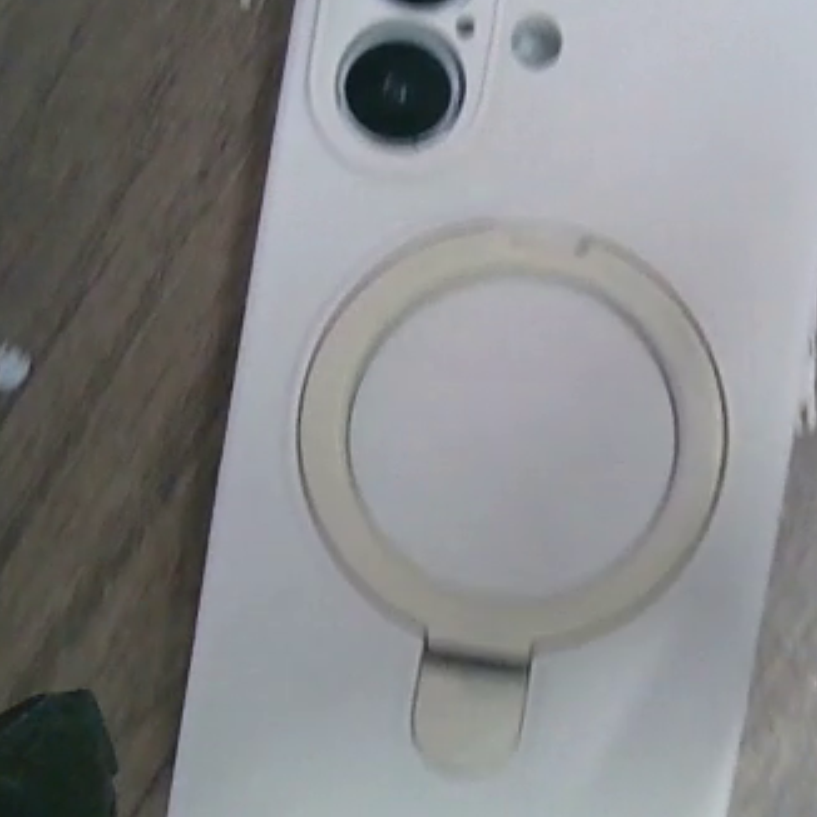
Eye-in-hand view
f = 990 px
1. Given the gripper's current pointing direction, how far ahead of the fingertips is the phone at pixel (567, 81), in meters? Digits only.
0.06
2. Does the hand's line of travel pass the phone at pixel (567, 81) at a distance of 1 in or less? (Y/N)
N
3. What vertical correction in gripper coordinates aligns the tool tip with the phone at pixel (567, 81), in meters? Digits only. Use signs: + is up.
0.05
